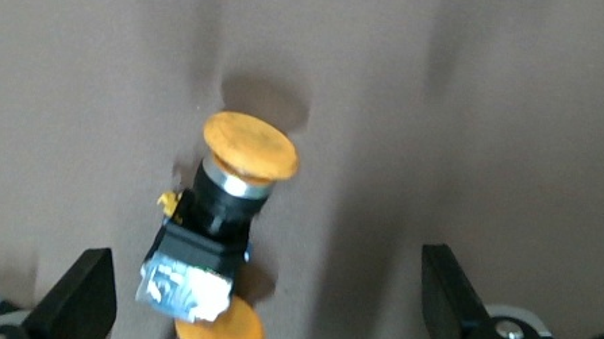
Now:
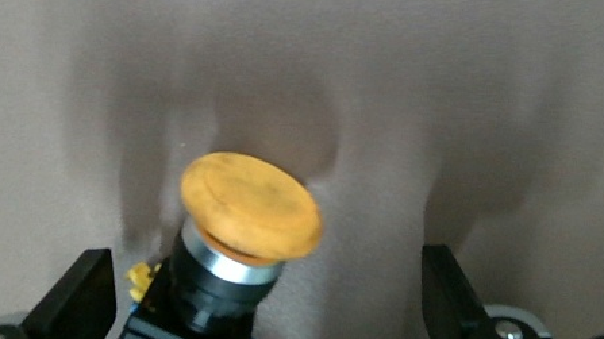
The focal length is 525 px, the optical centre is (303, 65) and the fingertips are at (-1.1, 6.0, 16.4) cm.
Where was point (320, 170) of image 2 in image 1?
[297, 125]
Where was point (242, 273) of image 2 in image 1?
[245, 190]
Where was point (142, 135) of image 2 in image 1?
[169, 101]
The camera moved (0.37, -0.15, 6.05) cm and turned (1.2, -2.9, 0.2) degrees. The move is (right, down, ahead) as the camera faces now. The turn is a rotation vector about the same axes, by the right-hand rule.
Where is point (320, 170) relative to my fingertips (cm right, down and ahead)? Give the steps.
Match in image 1: (297, 125)
Lens distortion: small
Without the rotation = (297, 125) rotated by (-1.2, 2.9, -0.2) degrees = (324, 136)
Parallax in y = 136 - 170 = -34 px
Pixels from centre = 136 - 65 = 71 px
Depth = (focal length * move down - pixels from centre * move ahead) / parallax = (525 * (-0.15) - 71 * 6.05) / (-34) = (-78.75 - 429.55) / (-34) = -508.3 / (-34) = 15.0 cm
Right of the camera = (x - centre x) * depth / focal length = (320 - 303) * 15.0 / 525 = 0.5 cm
Down from the camera = (y - centre y) * depth / focal length = (170 - 65) * 15.0 / 525 = 3.0 cm
Offset = (right, down, depth) - fingertips = (0.5, 3.0, 15.0) - (-1.1, 6.0, 16.4) = (1.6, -3.0, -1.4) cm
Between the fingers? no
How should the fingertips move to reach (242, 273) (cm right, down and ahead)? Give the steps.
Match in image 1: (245, 190)
Lens distortion: small
Without the rotation = (245, 190) rotated by (-1.2, 2.9, -0.2) degrees = (272, 201)
Parallax in y = 201 - 273 = -72 px
Pixels from centre = 201 - 65 = 136 px
Depth = (focal length * move down - pixels from centre * move ahead) / parallax = (525 * (-0.15) - 136 * 6.05) / (-72) = (-78.75 - 822.8) / (-72) = -901.55 / (-72) = 12.5 cm
Right of the camera = (x - centre x) * depth / focal length = (242 - 303) * 12.5 / 525 = -1.5 cm
Down from the camera = (y - centre y) * depth / focal length = (273 - 65) * 12.5 / 525 = 5.0 cm
Offset = (right, down, depth) - fingertips = (-1.5, 5.0, 12.5) - (-1.1, 6.0, 16.4) = (-0.4, -1.0, -3.9) cm
Between the fingers? maybe
